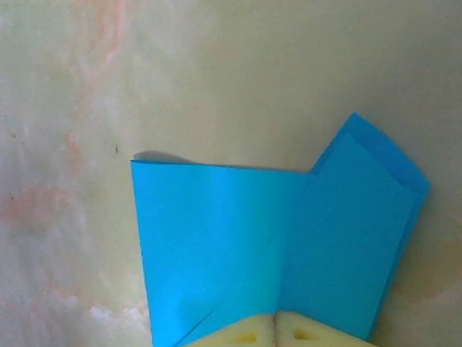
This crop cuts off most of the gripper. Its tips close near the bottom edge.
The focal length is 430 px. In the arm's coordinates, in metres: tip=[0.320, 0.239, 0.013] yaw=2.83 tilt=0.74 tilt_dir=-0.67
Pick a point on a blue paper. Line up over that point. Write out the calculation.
Blue paper: pixel (240, 241)
Where the gripper would land: (284, 327)
Offset right in the picture ≈ -0.011 m
Offset up in the picture ≈ 0.018 m
Picture right, in the arm's axes = (cos(yaw), sin(yaw)) = (cos(2.83), sin(2.83)) = (-0.952, 0.307)
Picture up, in the arm's axes = (-sin(yaw), cos(yaw)) = (-0.307, -0.952)
Move = offset right × picture right + offset up × picture up = -0.011 × (-0.952, 0.307) + 0.018 × (-0.307, -0.952) = (0.005, -0.021) m
New position = tip + move = (0.320, 0.239) + (0.005, -0.021) = (0.325, 0.218) m
Distance to move = √(0.005² + (-0.021)²) = 0.022 m
Lined up before moving (within 0.02 m)? 0.022 ≥ 0.02, so no
